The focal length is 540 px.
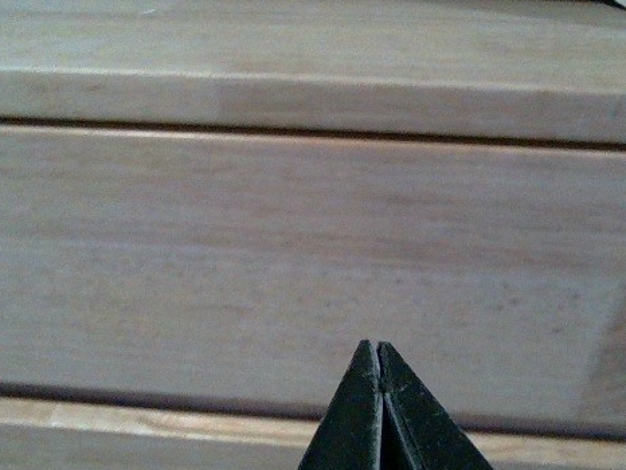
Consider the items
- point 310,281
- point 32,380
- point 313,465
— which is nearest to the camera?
point 313,465

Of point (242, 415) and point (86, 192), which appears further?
point (242, 415)

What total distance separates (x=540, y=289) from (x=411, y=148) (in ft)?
0.259

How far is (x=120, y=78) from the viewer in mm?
175

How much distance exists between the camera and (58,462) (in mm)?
291

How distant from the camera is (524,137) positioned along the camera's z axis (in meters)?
0.172

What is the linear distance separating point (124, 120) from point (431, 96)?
0.102 m

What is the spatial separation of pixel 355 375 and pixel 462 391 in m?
0.171

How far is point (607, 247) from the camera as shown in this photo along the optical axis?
0.191 meters

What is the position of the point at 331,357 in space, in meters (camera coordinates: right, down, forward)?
(0.008, 0.054, 0.234)

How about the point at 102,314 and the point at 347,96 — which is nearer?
the point at 347,96

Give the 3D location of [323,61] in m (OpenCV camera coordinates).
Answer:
(0.004, -0.060, 0.187)

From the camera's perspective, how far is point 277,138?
18.0 centimetres

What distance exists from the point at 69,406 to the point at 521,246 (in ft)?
0.766

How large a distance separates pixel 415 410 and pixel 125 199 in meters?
0.151

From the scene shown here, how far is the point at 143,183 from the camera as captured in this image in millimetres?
194

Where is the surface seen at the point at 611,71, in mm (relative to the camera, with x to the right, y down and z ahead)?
(103, -56, 182)

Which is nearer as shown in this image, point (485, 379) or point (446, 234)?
point (446, 234)

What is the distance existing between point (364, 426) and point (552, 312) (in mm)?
161

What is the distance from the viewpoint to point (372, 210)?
191 millimetres

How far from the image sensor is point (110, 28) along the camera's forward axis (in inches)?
9.25

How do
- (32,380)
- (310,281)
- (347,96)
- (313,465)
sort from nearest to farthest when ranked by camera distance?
(313,465), (347,96), (310,281), (32,380)

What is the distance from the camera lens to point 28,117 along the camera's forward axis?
0.624 feet
